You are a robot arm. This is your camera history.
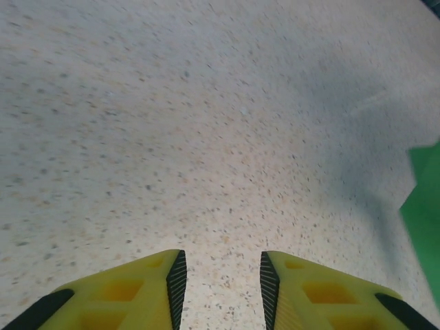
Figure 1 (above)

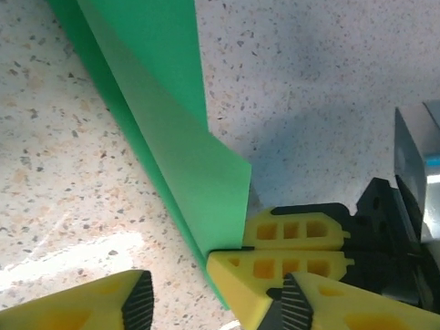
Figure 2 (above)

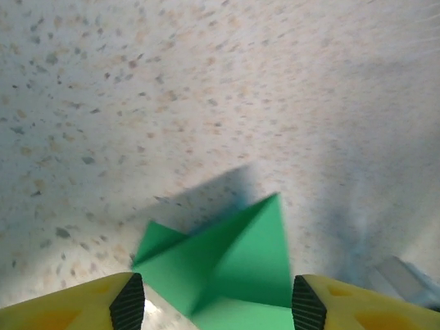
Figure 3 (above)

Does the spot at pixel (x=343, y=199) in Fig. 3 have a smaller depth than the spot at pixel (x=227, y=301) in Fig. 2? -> nope
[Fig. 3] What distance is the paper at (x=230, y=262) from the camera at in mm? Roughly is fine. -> ~125 mm
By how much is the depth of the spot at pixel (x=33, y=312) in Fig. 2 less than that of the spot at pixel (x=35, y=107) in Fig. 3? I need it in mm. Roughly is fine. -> 33 mm
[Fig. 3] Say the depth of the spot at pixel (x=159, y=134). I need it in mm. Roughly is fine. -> ~132 mm
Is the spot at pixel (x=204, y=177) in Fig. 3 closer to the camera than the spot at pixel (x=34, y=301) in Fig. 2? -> nope
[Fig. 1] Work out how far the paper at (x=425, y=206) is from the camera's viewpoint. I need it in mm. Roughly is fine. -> ~257 mm
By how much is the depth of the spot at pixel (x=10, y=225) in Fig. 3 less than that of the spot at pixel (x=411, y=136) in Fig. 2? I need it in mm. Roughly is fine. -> 28 mm
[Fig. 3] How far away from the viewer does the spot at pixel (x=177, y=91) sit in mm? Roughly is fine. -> ~137 mm
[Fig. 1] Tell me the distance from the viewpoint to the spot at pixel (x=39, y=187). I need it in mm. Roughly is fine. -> ~164 mm
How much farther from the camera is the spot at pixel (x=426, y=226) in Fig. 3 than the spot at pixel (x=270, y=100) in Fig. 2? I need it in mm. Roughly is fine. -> 167 mm
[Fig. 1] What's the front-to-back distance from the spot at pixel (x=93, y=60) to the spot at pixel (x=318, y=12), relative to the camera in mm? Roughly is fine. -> ~163 mm
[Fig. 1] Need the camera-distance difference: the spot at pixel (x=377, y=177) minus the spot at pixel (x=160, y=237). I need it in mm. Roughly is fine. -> ~157 mm
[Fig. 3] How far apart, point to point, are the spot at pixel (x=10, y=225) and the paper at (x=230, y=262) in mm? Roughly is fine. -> ~77 mm
